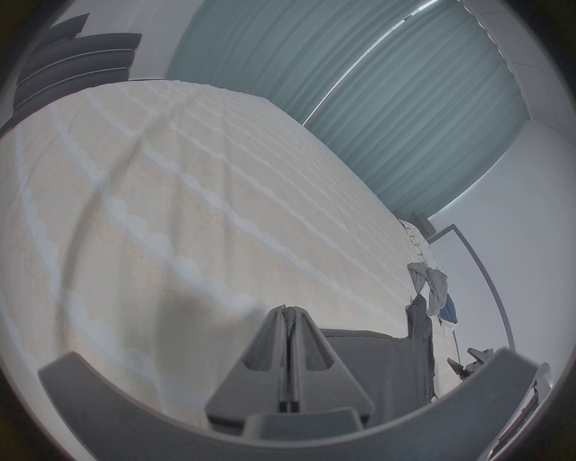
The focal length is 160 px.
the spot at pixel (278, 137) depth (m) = 0.439
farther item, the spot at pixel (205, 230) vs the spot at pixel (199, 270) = spot at pixel (205, 230)
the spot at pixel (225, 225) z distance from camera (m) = 0.153
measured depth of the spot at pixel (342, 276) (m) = 0.225
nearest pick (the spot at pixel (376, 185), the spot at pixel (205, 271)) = spot at pixel (205, 271)
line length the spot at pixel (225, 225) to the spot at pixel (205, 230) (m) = 0.023
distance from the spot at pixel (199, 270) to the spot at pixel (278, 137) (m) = 0.461
